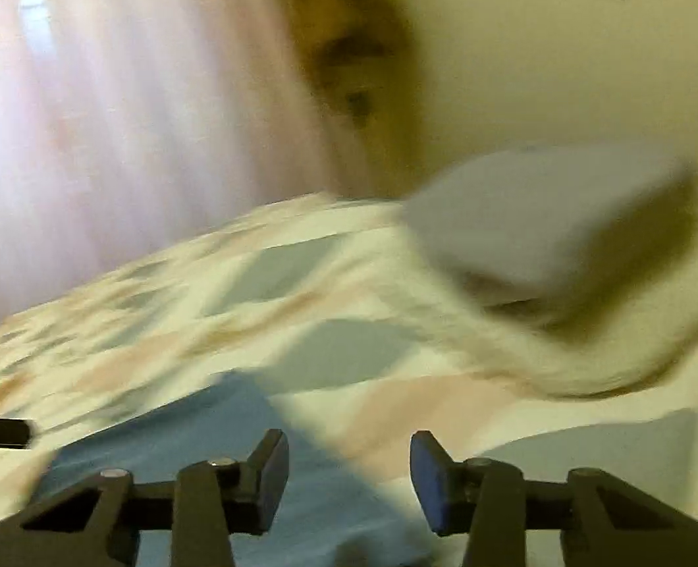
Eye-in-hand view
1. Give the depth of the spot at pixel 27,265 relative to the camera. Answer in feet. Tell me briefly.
5.6 feet, roughly.
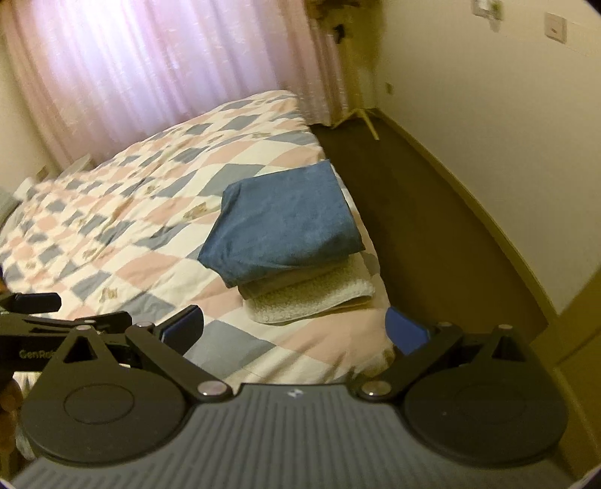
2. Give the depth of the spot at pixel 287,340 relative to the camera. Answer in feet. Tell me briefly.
1.5 feet, roughly.
